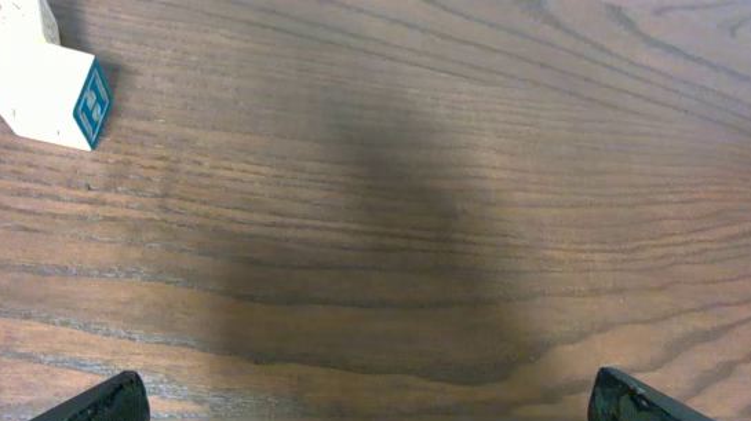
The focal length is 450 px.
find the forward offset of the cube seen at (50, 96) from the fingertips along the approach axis roughly 4.2 inches
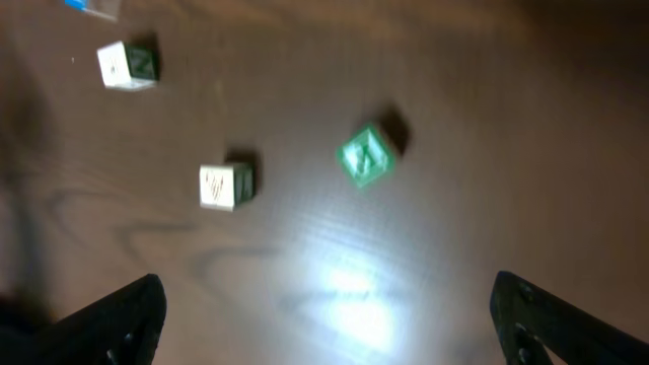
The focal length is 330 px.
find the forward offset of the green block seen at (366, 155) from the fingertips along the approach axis roughly 4.9 inches
